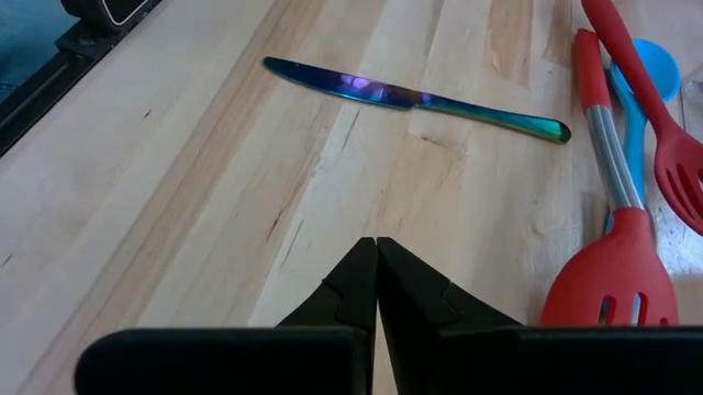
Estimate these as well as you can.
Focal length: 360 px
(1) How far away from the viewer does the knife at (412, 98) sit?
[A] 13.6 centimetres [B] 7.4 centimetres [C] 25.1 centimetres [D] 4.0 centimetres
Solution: C
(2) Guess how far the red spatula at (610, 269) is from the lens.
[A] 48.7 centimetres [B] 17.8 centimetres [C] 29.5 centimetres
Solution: B
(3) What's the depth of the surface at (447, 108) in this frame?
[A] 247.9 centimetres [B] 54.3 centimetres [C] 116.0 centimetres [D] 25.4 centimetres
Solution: D
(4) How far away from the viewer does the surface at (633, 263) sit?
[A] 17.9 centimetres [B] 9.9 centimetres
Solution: A
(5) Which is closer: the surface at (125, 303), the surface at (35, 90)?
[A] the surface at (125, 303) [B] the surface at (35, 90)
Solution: A
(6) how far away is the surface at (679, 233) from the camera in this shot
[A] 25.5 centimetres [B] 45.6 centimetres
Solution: A
